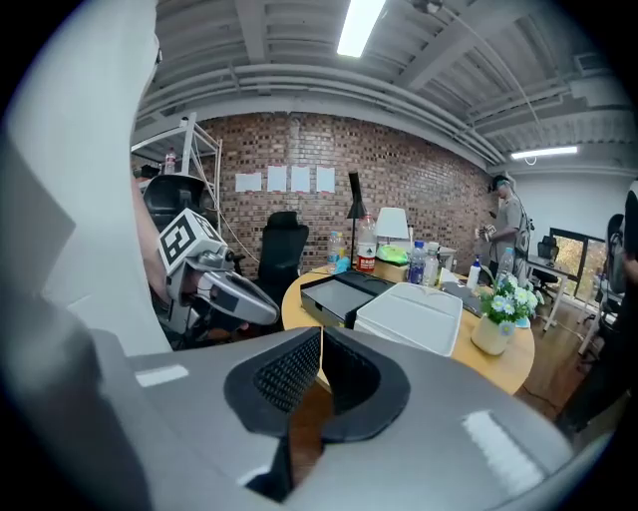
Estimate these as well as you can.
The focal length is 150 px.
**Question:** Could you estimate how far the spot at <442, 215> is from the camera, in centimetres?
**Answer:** ~206.3 centimetres

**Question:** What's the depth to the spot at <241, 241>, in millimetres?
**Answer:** ~1694 millimetres

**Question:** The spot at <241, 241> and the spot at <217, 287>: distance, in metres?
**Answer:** ~1.762 metres

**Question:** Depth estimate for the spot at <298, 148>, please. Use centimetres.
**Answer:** ~156.9 centimetres

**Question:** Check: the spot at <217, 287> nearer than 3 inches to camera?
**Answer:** nope

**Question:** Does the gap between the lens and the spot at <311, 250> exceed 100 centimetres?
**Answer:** yep

